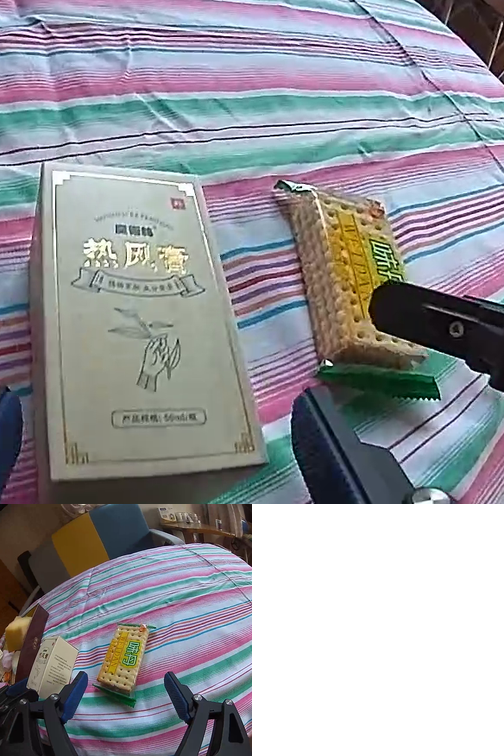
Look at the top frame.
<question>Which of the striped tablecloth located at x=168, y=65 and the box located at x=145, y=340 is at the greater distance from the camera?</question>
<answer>The striped tablecloth.</answer>
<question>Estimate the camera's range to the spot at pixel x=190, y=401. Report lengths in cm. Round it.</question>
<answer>Approximately 12 centimetres.</answer>
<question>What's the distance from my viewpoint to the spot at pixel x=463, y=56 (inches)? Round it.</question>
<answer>Approximately 23 inches.</answer>
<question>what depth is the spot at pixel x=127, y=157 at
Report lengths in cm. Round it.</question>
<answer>Approximately 24 centimetres.</answer>
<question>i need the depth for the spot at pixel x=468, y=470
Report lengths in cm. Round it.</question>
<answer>Approximately 21 centimetres.</answer>
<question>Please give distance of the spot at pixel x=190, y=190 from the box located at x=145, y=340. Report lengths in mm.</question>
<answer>Approximately 57 millimetres.</answer>
